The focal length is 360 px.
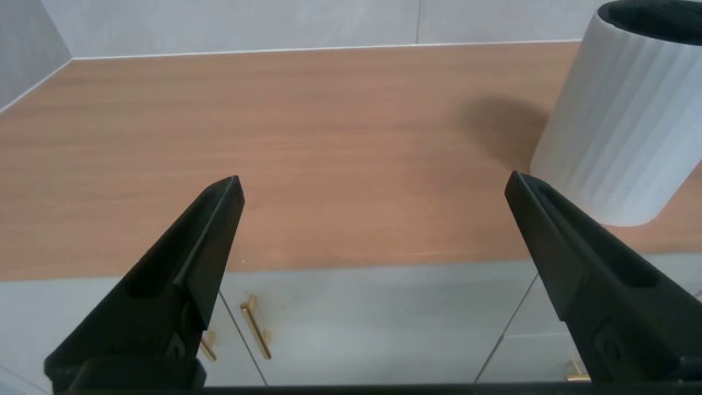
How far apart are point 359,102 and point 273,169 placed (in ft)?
0.694

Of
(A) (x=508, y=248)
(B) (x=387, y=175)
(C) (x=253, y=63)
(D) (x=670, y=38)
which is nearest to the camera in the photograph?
(D) (x=670, y=38)

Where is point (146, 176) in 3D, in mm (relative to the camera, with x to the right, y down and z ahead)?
(-269, -33, 462)

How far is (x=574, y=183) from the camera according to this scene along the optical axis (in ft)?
1.216

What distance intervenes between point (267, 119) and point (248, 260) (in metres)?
0.278

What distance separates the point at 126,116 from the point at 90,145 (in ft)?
0.272

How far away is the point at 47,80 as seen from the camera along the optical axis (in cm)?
68.5

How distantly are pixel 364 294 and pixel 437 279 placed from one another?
3.37 inches

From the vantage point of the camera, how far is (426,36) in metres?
0.775

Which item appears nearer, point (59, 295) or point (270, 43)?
point (59, 295)

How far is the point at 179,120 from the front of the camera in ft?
1.850

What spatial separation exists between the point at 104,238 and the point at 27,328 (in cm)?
18.4

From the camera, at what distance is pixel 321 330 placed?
19.17 inches

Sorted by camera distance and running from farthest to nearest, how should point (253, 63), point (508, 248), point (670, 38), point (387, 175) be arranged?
1. point (253, 63)
2. point (387, 175)
3. point (508, 248)
4. point (670, 38)

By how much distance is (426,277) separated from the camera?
1.297 feet

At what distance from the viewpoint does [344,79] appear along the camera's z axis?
0.661 meters

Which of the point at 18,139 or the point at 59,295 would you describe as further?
the point at 18,139

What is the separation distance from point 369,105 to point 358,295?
12.46 inches

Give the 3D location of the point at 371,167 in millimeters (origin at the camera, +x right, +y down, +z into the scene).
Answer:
(27, -44, 465)

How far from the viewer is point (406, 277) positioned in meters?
0.392

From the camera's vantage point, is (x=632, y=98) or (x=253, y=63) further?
(x=253, y=63)

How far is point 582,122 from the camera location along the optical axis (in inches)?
13.37

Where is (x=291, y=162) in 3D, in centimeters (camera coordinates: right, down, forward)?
(-8.0, -5.1, 47.6)
